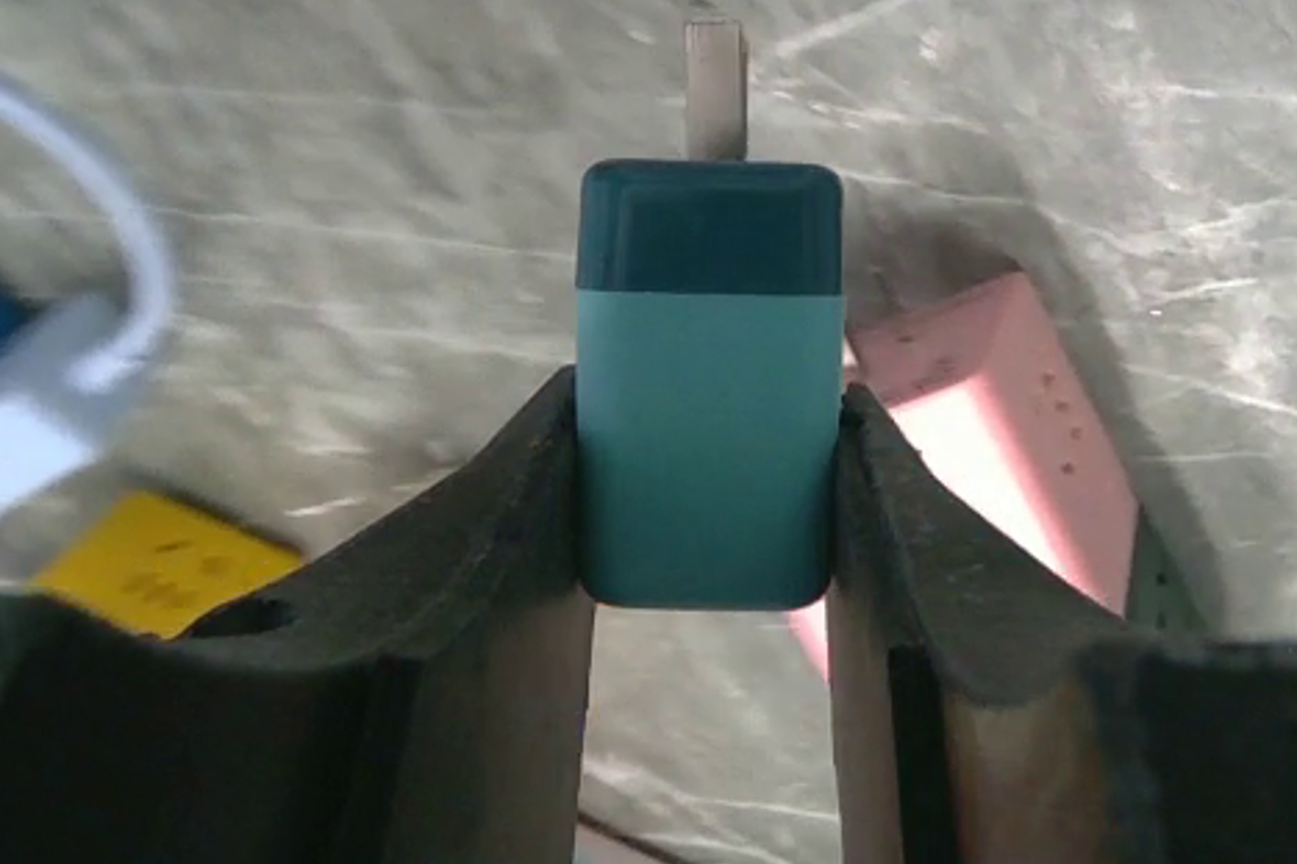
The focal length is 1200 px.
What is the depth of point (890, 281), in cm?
26.9
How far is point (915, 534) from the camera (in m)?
0.094
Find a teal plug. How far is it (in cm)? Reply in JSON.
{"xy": [709, 323], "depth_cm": 12.0}
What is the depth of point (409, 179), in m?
0.289
